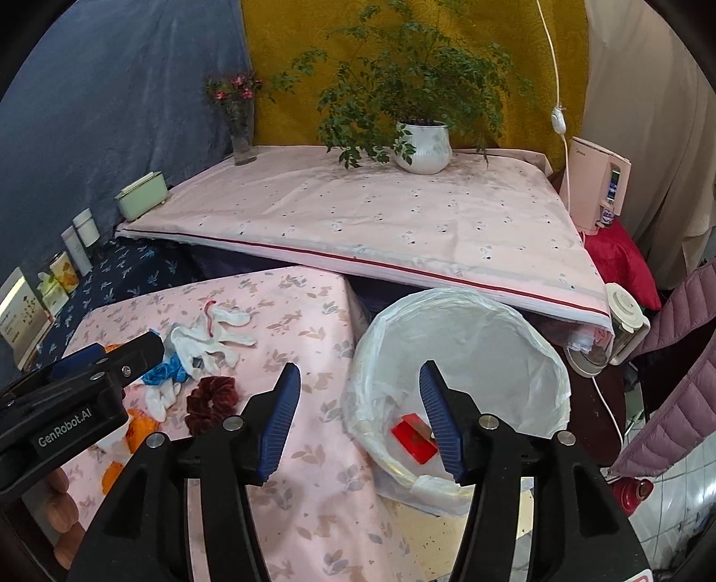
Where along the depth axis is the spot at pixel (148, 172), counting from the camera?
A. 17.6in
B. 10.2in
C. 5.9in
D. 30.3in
D
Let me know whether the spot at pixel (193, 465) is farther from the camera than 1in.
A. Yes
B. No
A
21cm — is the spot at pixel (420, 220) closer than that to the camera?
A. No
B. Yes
A
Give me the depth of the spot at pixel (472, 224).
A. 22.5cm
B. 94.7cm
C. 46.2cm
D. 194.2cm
C
